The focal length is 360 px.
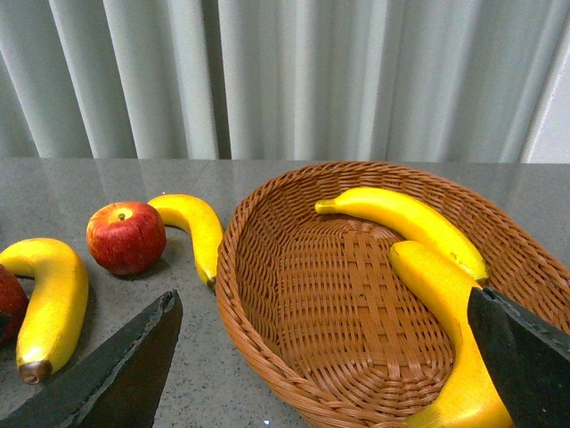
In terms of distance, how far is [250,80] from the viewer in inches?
23.30

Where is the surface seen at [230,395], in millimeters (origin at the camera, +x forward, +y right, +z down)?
(245, -38, 123)

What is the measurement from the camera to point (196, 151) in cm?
65.1

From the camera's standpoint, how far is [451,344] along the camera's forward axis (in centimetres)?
26.7

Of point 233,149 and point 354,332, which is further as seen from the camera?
point 233,149

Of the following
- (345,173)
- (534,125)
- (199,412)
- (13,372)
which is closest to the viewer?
(199,412)

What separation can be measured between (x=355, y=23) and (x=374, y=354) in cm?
51.0

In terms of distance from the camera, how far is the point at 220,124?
24.84 inches

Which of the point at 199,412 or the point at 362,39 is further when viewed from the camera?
the point at 362,39

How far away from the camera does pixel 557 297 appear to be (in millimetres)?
252

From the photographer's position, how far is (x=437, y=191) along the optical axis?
395mm

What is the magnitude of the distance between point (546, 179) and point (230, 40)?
0.555 metres

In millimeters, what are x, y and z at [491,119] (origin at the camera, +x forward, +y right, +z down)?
(620, 362, -173)

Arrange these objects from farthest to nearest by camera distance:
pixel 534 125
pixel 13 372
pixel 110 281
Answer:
pixel 534 125 → pixel 110 281 → pixel 13 372

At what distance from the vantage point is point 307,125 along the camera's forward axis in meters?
0.628

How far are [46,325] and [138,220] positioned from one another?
11.8cm

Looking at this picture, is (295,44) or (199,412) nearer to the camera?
(199,412)

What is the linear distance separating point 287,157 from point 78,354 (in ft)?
1.579

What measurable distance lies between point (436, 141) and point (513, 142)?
13.5 centimetres

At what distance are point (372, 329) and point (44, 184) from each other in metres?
0.543

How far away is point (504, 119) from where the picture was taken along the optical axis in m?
0.615

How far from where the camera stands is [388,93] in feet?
1.990

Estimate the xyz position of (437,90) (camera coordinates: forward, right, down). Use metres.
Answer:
(0.602, 0.260, -0.218)
